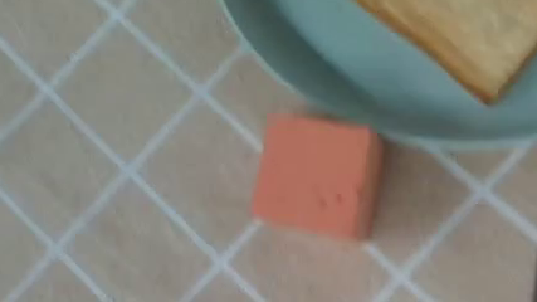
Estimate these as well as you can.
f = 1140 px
Q: narrower than 2 centimetres, the orange-red block at pixel (322, 152)? Yes or no?
A: no
Q: How far would I have to move to get from the toast at pixel (479, 14) to the orange-red block at pixel (322, 152) in a straight line in centimetres?
A: approximately 7.2 centimetres
